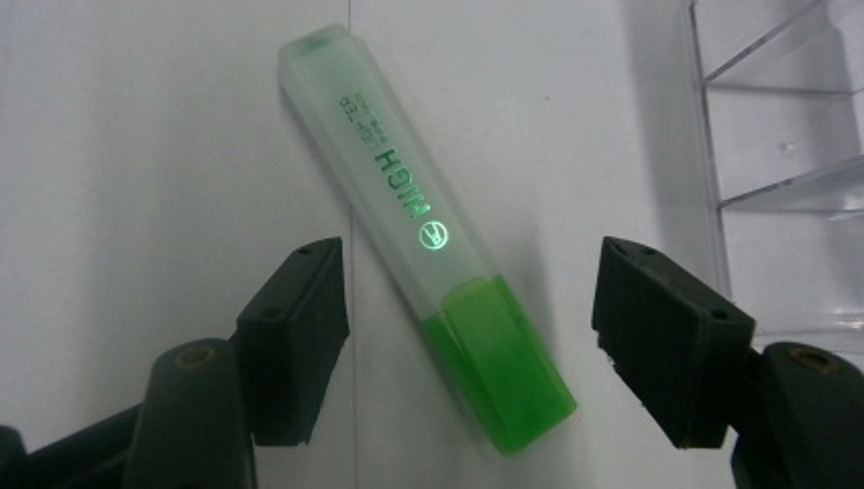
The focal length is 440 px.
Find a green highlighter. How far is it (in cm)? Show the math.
Pixel: (483, 341)
Edge pixels: (304, 37), (540, 435)
Size in the image = √((540 − 304)² + (435 − 37)²) = 463 px
Real size ≈ 11.7 cm
Distance = focal length × real size ÷ size in the image = 440 × 11.7 ÷ 463 = 11.1 cm
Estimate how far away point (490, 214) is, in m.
0.130
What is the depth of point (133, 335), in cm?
11.1
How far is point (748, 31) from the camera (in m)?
0.153
